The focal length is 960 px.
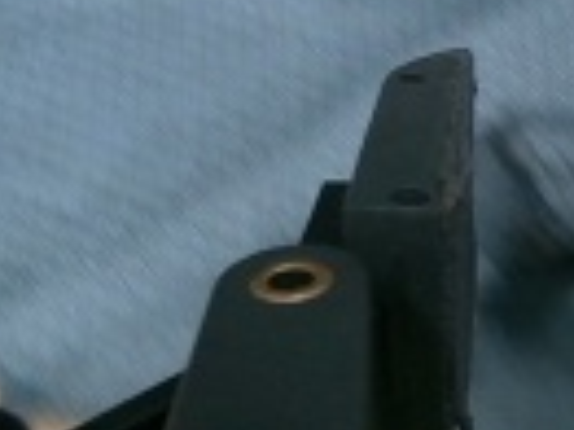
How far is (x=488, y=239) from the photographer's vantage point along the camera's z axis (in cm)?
13.2

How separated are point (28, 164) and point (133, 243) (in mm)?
20

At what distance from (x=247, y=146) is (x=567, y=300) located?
1.99 inches

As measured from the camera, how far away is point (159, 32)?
0.152 meters

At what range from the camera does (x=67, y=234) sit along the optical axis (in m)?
0.140

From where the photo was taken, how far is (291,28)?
0.489ft

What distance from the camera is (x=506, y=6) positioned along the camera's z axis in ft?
0.476

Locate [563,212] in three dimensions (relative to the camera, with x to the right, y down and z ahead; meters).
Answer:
(0.039, 0.000, 0.131)

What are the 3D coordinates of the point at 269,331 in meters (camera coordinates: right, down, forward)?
(-0.001, 0.008, 0.068)

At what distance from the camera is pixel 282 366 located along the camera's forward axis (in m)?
0.065

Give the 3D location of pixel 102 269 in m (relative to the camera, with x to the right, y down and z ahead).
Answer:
(-0.024, 0.007, 0.138)

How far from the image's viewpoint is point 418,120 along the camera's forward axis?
3.47 inches

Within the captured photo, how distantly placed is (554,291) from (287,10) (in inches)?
2.37

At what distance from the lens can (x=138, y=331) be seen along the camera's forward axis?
0.134 m

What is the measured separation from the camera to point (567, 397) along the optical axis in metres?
0.122

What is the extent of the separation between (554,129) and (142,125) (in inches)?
2.36

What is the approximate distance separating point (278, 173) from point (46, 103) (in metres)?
0.036
